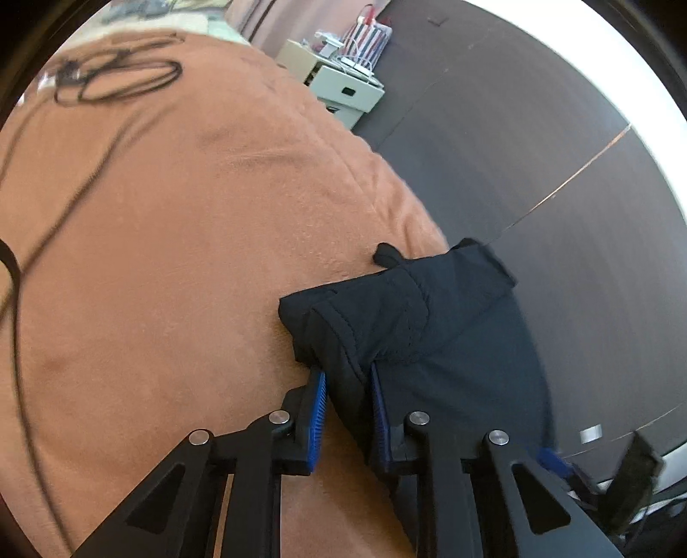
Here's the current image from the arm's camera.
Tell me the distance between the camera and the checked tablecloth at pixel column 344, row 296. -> Checked tablecloth not found
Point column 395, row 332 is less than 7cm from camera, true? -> No
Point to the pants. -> column 408, row 317
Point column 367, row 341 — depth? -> 12.2cm
